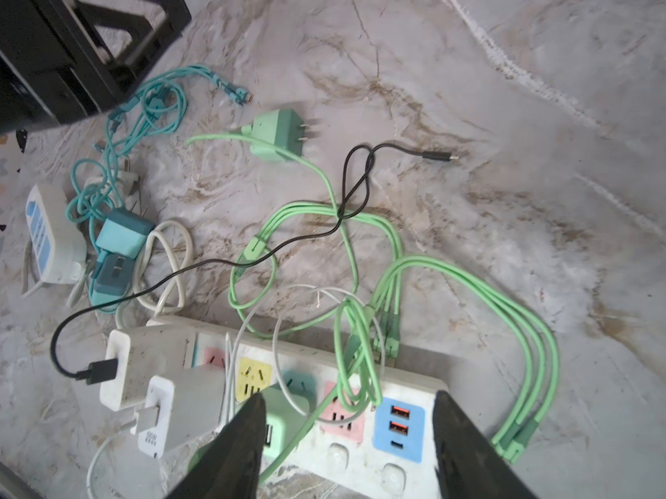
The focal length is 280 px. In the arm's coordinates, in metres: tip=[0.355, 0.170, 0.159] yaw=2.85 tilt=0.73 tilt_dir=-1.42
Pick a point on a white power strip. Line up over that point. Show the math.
White power strip: at (376, 456)
Going straight down, the gripper lands at: (414, 348)
Offset right in the image ≈ -0.025 m
Offset up in the image ≈ -0.066 m
Image right, in the arm's axes = (cos(yaw), sin(yaw)) = (cos(2.85), sin(2.85)) = (-0.958, 0.287)
Image up, in the arm's axes = (-sin(yaw), cos(yaw)) = (-0.287, -0.958)
Move = offset right × image right + offset up × image up = -0.025 × (-0.958, 0.287) + (-0.066) × (-0.287, -0.958) = (0.043, 0.056) m
Goal = tip + move = (0.355, 0.170) + (0.043, 0.056) = (0.398, 0.226) m
Length of the move = √(0.043² + 0.056²) = 0.071 m
Lined up to begin with (within 0.02 m)? 0.071 ≥ 0.02, so no
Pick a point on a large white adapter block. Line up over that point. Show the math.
Large white adapter block: at (187, 392)
Going straight down, the gripper lands at: (414, 348)
Offset right in the image ≈ -0.162 m
Offset up in the image ≈ -0.031 m
Image right, in the arm's axes = (cos(yaw), sin(yaw)) = (cos(2.85), sin(2.85)) = (-0.958, 0.287)
Image up, in the arm's axes = (-sin(yaw), cos(yaw)) = (-0.287, -0.958)
Move = offset right × image right + offset up × image up = -0.162 × (-0.958, 0.287) + (-0.031) × (-0.287, -0.958) = (0.164, -0.017) m
Goal = tip + move = (0.355, 0.170) + (0.164, -0.017) = (0.519, 0.153) m
Length of the move = √(0.164² + (-0.017)²) = 0.165 m
Lined up to begin with (within 0.02 m)? 0.165 ≥ 0.02, so no
